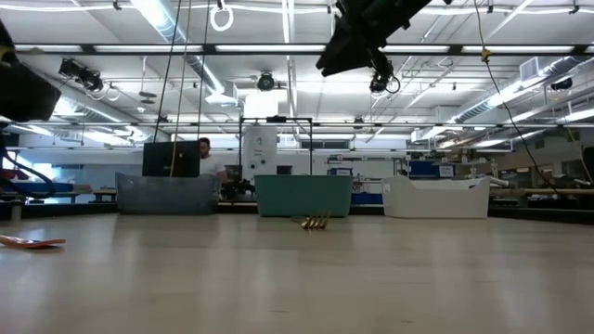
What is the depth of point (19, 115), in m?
0.291
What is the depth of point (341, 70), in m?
0.490
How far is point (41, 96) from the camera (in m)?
0.209
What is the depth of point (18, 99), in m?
0.269
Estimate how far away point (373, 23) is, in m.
0.435
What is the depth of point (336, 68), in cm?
49.0
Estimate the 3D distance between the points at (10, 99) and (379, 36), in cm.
43.8
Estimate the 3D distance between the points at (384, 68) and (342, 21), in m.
0.114
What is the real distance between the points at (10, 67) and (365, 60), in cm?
41.9
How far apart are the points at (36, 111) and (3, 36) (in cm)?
6.5
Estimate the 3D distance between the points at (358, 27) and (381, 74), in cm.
11.0
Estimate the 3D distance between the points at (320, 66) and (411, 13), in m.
0.150
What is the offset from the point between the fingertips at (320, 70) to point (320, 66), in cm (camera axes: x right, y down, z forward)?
-0.1, -0.1, -1.6
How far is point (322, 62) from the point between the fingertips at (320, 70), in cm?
1.9
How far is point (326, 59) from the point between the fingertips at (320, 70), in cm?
2.6
